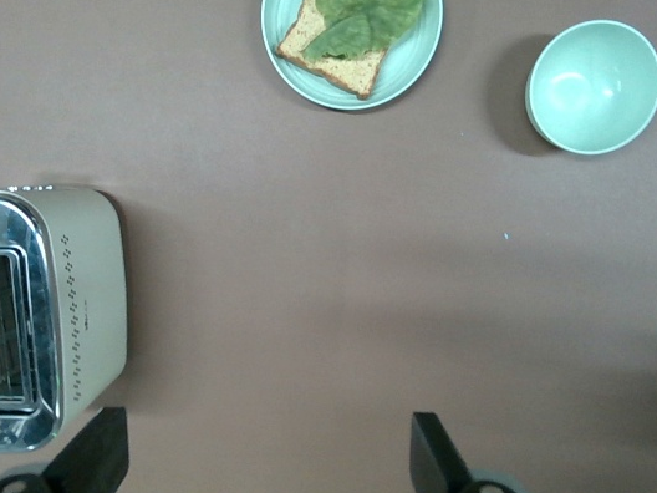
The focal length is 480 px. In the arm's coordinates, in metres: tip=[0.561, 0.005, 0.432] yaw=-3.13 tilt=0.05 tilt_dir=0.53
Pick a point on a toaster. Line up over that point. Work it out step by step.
Toaster: pixel (16, 311)
Going straight down, the gripper lands at: (307, 265)
Gap right in the image ≈ -0.261 m
Gap up in the image ≈ -0.017 m
Image right, in the arm's axes = (cos(yaw), sin(yaw)) = (cos(-3.13), sin(-3.13)) = (-1.000, -0.012)
Image up, in the arm's axes = (-sin(yaw), cos(yaw)) = (0.012, -1.000)
Move = gap right · image right + gap up · image up = -0.261 · (-1.000, -0.012) + (-0.017) · (0.012, -1.000) = (0.261, 0.020) m
New position = tip + move = (0.561, 0.005) + (0.261, 0.020) = (0.822, 0.025) m
Length of the move = √(0.261² + 0.020²) = 0.262 m
Already lined up (within 0.02 m)? 0.262 ≥ 0.02, so no
